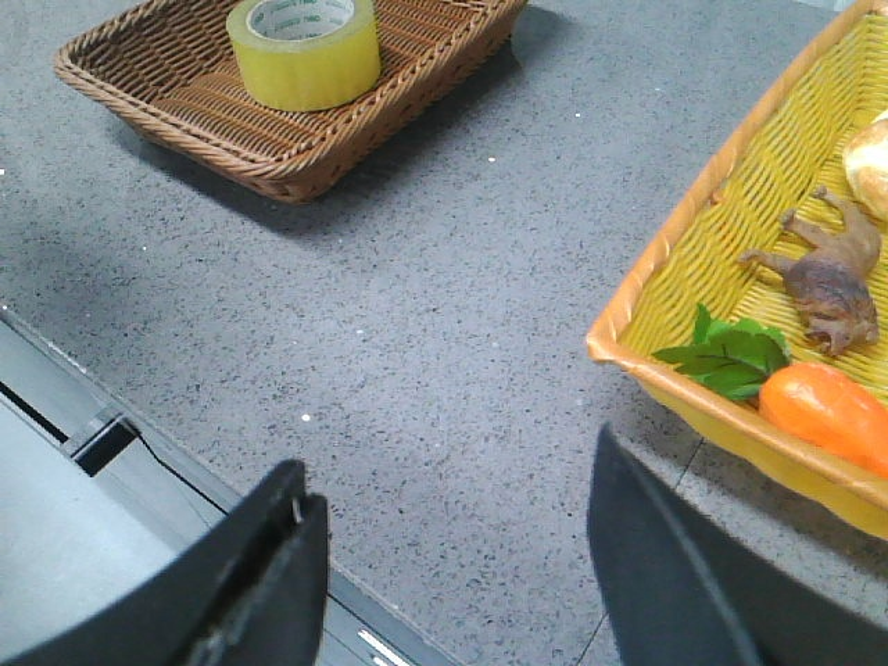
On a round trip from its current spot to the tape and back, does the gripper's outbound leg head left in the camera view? yes
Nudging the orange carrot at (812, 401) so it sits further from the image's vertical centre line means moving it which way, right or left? right
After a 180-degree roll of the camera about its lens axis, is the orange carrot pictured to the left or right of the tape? left
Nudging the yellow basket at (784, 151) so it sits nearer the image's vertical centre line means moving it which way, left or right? left
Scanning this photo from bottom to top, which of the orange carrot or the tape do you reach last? the tape
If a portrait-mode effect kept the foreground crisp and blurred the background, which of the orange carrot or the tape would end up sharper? the orange carrot
